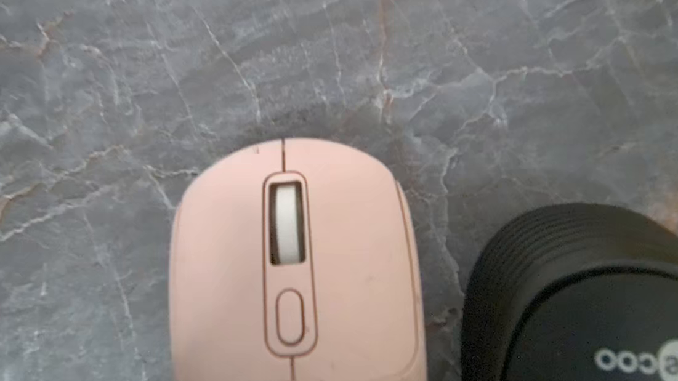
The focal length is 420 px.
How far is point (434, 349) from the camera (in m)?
0.11
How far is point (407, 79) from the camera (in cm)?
12.5
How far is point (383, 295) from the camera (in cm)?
8.9
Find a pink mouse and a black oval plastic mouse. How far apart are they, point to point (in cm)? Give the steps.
Pink mouse: pixel (292, 292), depth ≈ 8.8 cm
Black oval plastic mouse: pixel (613, 360), depth ≈ 8.3 cm
Offset across the image ≈ 6.5 cm
Depth offset = 8.8 − 8.3 = 0.5 cm
Straight-line distance = √(offset across the image² + depth offset²) = √(6.5² + 0.5²) = 6.5 cm
